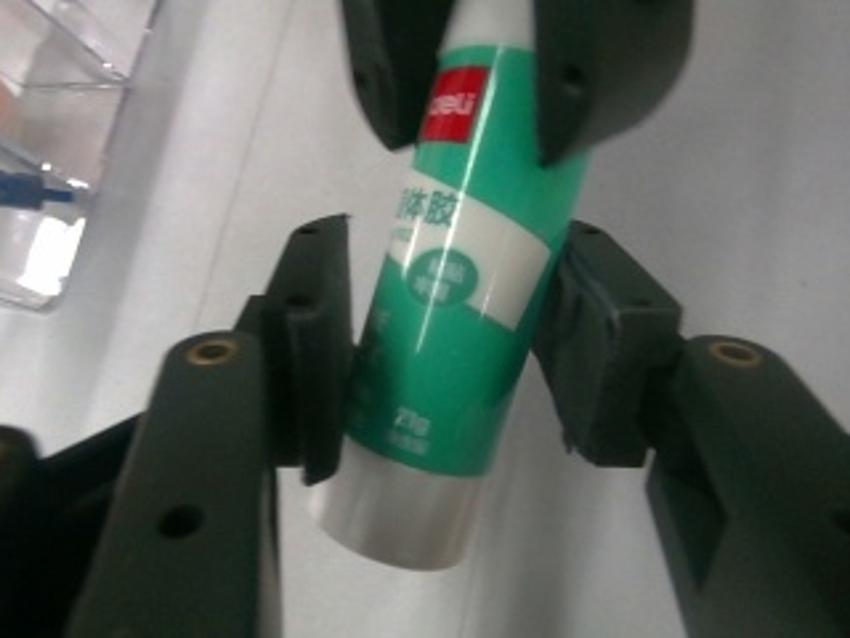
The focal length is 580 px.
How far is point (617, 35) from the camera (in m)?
0.064
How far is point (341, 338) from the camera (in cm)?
7.9
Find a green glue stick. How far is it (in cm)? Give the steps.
Location: (484, 211)
Edge pixels: (382, 558), (530, 53)
Apparent size = √((530 − 382)² + (558 − 53)²) = 526 px
Actual size ≈ 6.6 cm
Depth = focal length × actual size / apparent size = 580 × 6.6 / 526 = 7.3 cm
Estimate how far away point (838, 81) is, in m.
0.128
